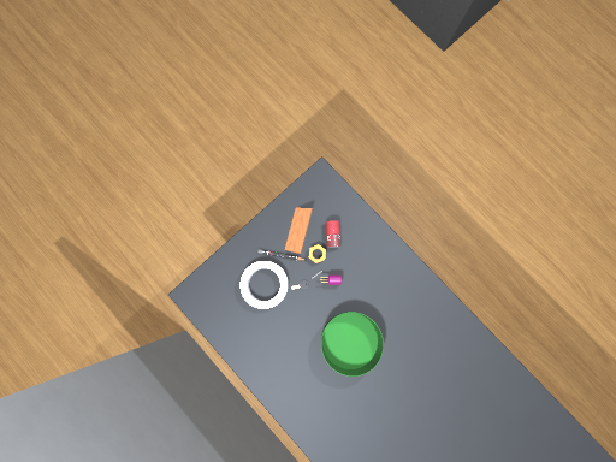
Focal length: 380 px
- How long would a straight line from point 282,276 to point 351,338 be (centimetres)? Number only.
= 21.7
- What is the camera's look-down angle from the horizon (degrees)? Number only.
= 82
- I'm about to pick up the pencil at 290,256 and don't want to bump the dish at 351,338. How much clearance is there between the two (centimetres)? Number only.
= 14.6
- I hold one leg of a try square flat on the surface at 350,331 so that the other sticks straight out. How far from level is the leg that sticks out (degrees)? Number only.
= 90
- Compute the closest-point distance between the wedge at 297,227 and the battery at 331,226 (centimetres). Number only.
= 3.8
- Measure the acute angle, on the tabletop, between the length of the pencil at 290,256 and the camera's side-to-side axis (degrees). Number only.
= 10
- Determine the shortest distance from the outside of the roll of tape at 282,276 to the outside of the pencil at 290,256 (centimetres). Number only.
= 1.5
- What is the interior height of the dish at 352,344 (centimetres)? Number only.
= 5.1
